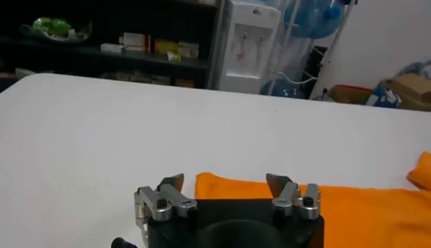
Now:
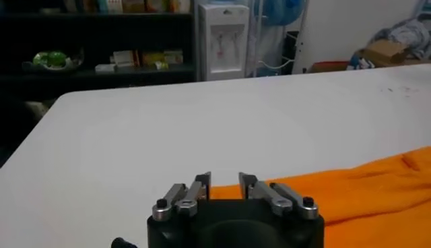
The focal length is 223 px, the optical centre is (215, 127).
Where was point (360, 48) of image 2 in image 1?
[387, 78]
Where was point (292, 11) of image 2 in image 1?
[327, 24]
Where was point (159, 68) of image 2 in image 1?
[170, 59]
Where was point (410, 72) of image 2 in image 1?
out of view
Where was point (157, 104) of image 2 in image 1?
[157, 114]
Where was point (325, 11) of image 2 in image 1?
[359, 32]
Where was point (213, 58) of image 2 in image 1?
[232, 60]
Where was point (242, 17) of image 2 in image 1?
[272, 21]
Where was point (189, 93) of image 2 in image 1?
[203, 104]
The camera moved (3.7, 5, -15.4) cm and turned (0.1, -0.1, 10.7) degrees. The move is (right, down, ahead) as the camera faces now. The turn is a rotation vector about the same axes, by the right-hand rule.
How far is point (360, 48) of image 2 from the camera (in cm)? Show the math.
Match in image 1: (387, 78)
Lens distortion: small
Corrected for the turn = (387, 78) rotated by (-0.1, 0.1, -10.7) degrees = (375, 47)
Parallax in x = 375 - 360 = 15 px
Pixels from centre = 375 - 215 = 160 px
Depth = (focal length * move right - pixels from centre * move ahead) / parallax = (223 * 3.7 - 160 * (-15.4)) / 15 = (825.1 - (-2464)) / 15 = 3289.1 / 15 = 219.3 cm
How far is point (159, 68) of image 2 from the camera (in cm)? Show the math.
Match in image 1: (170, 59)
Lens distortion: small
Corrected for the turn = (170, 59) rotated by (-0.1, 0.1, -10.7) degrees = (159, 69)
Parallax in y = 69 - 68 = 1 px, too small to triangulate
Depth by eye ~ 160.3 cm
